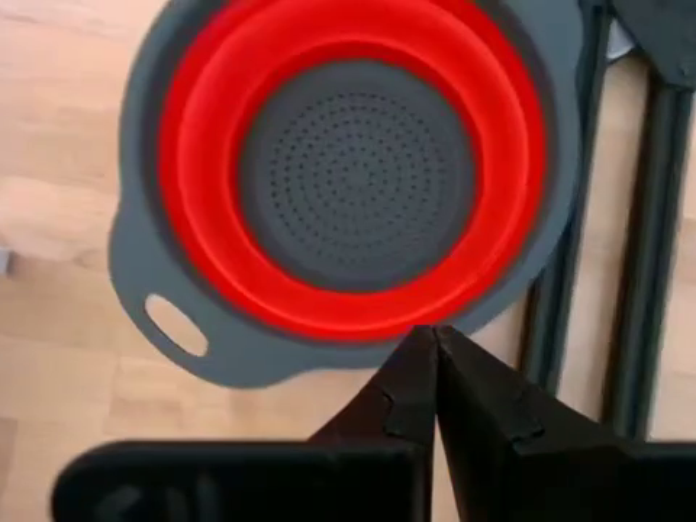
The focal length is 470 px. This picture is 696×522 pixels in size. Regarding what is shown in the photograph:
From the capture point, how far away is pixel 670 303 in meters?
0.249

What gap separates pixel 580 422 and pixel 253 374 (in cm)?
24.0

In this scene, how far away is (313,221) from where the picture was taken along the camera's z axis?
27.4 centimetres

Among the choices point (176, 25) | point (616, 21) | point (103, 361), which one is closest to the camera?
point (176, 25)

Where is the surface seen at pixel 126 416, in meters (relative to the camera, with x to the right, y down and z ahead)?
(-0.131, 0.093, 0.287)

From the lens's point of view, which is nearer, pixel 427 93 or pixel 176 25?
pixel 176 25

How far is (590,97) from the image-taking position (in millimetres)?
256

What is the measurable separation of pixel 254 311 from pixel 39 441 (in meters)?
0.168

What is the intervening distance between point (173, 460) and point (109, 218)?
29.7 centimetres

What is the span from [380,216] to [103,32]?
0.210m

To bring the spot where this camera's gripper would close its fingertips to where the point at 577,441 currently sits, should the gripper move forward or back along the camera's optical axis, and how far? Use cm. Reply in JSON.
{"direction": "back", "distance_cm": 5.4}

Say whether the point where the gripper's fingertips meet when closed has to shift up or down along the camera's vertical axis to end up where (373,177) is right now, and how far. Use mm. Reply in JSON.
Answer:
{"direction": "up", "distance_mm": 68}

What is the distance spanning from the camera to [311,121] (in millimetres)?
276

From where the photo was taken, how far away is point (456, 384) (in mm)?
79

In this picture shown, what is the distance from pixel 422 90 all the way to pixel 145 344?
8.75 inches

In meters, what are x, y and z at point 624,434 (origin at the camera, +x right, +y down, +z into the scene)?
(0.150, 0.094, 0.241)

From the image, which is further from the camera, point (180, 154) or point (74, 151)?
point (74, 151)

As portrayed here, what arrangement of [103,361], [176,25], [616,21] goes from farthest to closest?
1. [103,361]
2. [616,21]
3. [176,25]

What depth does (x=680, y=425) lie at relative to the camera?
0.810ft

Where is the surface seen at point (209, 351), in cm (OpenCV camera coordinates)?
(-8.1, 5.3, 28.1)

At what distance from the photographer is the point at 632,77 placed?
25.8cm

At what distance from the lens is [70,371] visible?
0.292 metres

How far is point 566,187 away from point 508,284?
0.055m

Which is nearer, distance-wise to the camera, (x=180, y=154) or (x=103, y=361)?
(x=180, y=154)

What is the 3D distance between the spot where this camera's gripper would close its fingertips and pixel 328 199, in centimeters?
17.8

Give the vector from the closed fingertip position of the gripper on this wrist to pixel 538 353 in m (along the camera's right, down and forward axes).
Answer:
(0.086, 0.032, 0.143)

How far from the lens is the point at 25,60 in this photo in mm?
307
